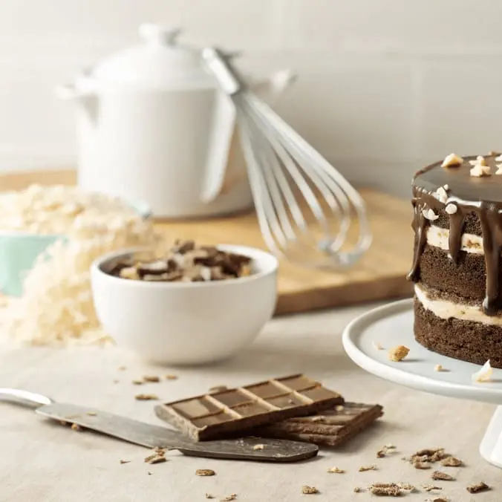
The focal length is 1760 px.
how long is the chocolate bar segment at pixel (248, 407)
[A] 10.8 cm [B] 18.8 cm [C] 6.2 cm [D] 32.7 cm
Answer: [A]
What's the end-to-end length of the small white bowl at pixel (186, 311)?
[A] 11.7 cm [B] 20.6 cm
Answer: [A]
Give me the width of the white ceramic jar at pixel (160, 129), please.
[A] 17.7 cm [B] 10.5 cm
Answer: [A]
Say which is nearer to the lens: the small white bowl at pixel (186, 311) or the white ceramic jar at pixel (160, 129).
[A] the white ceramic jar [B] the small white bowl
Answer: [B]
